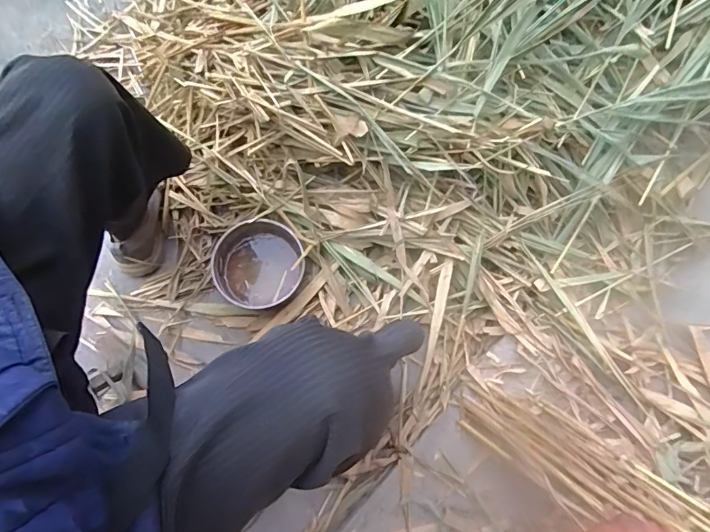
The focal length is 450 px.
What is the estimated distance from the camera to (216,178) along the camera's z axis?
0.831 metres

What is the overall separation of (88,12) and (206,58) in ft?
1.436

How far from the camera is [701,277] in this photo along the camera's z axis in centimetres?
81.7

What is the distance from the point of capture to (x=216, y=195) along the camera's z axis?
33.39 inches

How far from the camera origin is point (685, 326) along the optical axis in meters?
0.779

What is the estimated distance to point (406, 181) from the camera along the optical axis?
776 mm

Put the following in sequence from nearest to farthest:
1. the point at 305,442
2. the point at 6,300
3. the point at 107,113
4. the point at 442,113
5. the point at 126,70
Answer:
1. the point at 305,442
2. the point at 6,300
3. the point at 107,113
4. the point at 442,113
5. the point at 126,70

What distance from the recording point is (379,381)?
15.29 inches

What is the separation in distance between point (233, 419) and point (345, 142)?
51.1 cm

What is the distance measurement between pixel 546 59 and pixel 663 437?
0.641 metres

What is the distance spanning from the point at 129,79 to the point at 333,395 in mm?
899

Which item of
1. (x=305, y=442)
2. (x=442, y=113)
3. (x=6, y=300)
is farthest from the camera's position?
(x=442, y=113)

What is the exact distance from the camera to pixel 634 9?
68.4cm

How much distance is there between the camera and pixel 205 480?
1.116ft

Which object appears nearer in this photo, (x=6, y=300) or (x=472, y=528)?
(x=6, y=300)

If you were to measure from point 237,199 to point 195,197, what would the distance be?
0.087 m

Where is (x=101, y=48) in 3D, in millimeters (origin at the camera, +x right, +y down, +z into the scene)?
(-532, -456, 944)

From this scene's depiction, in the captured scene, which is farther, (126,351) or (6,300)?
(126,351)

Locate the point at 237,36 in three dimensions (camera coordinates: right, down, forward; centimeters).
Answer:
(-19.6, -38.4, 75.3)

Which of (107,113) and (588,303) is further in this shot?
(588,303)

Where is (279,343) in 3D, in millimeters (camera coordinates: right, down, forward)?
(-60, 62, 360)

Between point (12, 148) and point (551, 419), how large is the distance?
0.794 metres

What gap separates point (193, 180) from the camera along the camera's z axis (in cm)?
85.7
